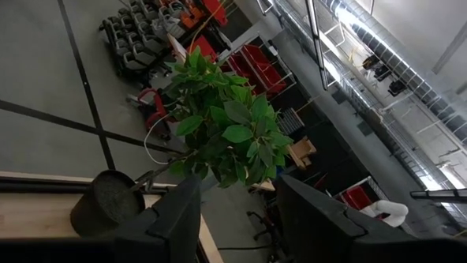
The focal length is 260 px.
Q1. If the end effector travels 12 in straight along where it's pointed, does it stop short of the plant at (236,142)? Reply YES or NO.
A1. NO

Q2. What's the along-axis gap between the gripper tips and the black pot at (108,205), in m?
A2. about 0.30 m

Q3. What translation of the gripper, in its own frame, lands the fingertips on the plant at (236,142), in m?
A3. 0.02 m to the right, 0.06 m down and 0.22 m forward

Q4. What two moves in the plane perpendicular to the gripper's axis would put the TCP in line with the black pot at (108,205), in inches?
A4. 8 in to the left and 8 in down

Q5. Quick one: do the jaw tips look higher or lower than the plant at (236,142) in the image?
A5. lower

